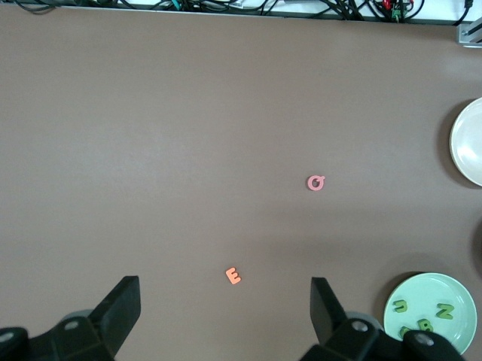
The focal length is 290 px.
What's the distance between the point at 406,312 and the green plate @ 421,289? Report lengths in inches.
approx. 2.3 in
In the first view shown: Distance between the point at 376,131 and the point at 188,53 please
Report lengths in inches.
approx. 17.0 in
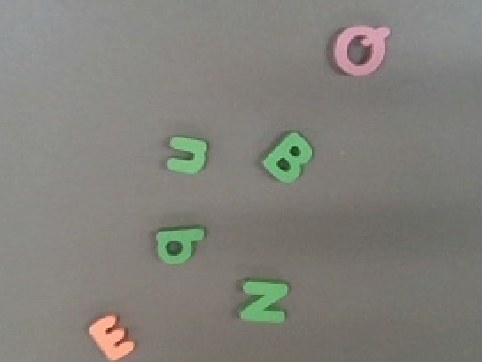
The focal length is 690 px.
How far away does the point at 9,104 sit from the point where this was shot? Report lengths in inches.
approx. 17.6 in
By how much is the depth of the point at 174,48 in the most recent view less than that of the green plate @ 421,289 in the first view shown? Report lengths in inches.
6.8 in
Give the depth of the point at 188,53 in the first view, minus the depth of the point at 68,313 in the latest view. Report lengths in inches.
5.0 in
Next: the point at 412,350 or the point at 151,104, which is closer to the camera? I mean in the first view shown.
the point at 412,350
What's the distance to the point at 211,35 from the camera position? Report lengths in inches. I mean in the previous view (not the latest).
approx. 24.0 in
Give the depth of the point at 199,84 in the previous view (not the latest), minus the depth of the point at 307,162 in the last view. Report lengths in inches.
5.3 in
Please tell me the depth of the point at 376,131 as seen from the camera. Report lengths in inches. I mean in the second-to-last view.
approx. 24.6 in
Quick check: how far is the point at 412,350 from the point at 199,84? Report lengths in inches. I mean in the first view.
approx. 23.5 in
